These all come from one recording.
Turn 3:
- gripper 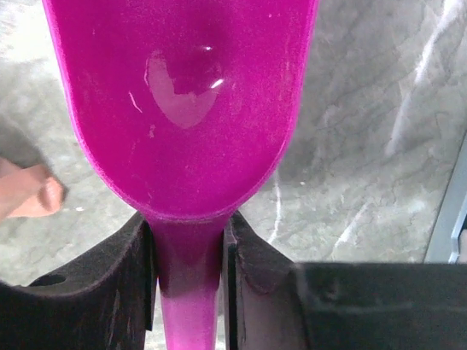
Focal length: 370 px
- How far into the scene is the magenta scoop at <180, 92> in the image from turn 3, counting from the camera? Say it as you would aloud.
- Three inches.
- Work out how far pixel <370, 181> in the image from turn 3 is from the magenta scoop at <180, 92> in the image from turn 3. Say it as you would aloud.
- Four inches.
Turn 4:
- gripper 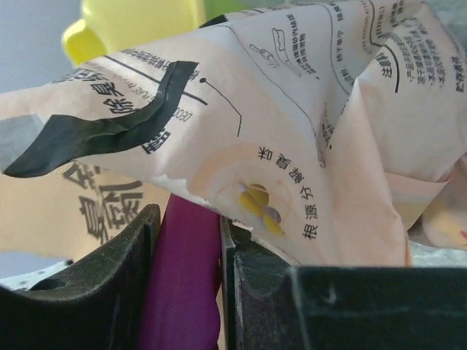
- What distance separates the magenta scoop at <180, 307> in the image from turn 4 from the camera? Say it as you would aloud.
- Four inches.
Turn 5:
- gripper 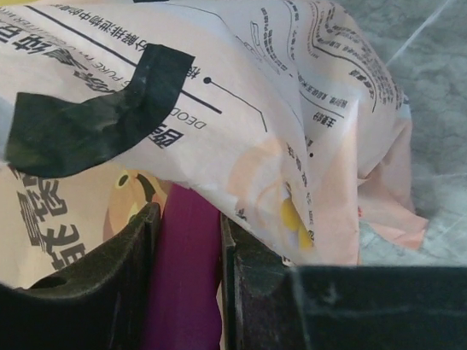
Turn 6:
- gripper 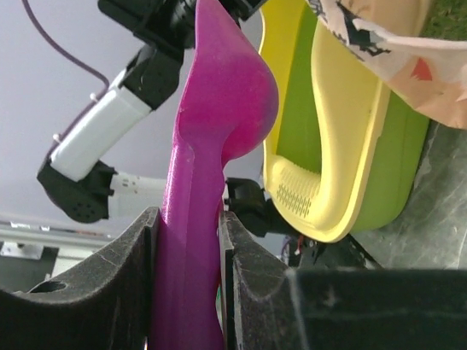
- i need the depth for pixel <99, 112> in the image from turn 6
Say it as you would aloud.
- Nineteen inches.
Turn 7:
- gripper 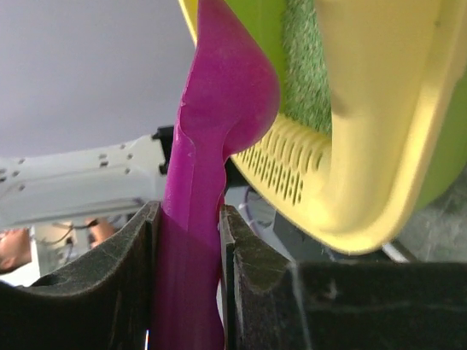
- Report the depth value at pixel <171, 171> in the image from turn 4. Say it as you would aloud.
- Four inches.
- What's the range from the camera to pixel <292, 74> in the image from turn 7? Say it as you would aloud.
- Sixteen inches.
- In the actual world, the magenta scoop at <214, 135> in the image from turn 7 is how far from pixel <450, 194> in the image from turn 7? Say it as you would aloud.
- Eight inches.
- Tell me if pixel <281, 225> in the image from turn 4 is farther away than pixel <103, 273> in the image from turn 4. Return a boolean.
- True
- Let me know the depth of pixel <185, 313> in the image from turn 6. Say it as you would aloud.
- Four inches.
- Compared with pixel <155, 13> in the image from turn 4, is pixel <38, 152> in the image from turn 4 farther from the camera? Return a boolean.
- False
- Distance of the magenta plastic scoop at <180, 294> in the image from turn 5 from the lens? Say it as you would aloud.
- Four inches.
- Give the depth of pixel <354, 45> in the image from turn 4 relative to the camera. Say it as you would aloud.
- Seven inches.
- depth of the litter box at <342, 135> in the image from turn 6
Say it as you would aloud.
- Fifteen inches.
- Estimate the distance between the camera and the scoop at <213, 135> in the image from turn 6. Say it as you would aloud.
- Six inches.
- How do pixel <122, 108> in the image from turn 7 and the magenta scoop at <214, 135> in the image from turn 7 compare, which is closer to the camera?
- The magenta scoop at <214, 135> in the image from turn 7.
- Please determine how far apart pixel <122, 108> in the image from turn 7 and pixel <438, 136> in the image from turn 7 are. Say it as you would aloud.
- Twenty-four inches.
